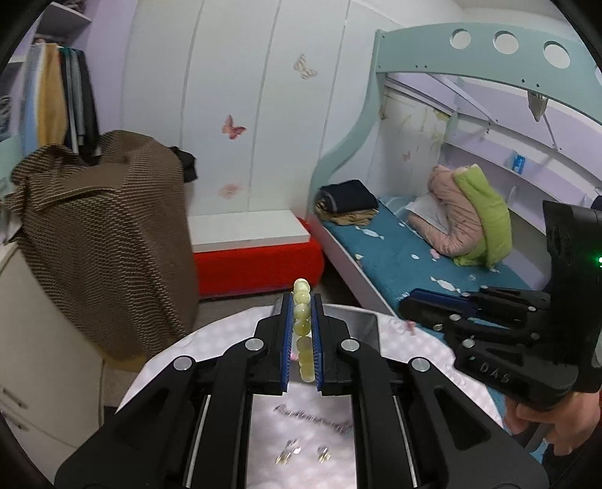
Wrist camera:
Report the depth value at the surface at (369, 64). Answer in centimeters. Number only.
104.6
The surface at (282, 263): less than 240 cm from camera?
Yes.
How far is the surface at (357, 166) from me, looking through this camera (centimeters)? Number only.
142.3
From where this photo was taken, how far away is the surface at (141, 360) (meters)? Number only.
0.595
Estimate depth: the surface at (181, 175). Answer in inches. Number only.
29.7
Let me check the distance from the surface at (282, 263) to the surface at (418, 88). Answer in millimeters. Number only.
1471
